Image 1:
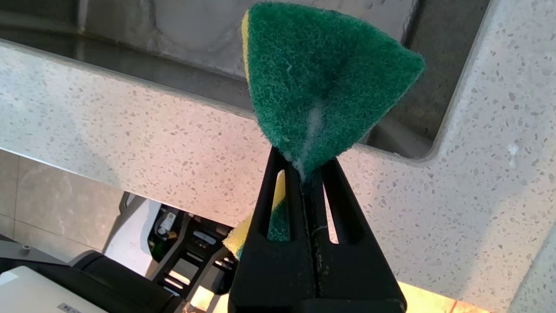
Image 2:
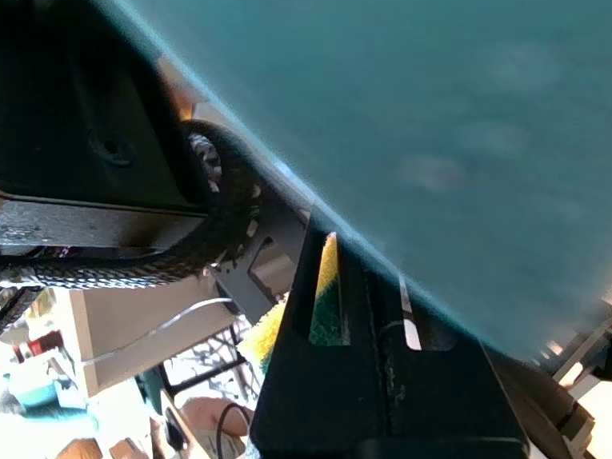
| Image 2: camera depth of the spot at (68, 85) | 10.6 cm. |
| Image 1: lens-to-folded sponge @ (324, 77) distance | 10.2 cm. |
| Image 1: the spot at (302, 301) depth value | 6.5 cm. |
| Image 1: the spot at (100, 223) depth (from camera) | 136.1 cm. |
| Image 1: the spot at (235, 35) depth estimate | 46.1 cm. |
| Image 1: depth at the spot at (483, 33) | 23.2 cm. |
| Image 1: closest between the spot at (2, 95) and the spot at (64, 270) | The spot at (2, 95). |
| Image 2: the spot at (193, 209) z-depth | 11.4 cm. |
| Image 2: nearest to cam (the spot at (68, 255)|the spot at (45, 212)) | The spot at (45, 212). |
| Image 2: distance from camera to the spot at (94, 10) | 10.7 cm. |
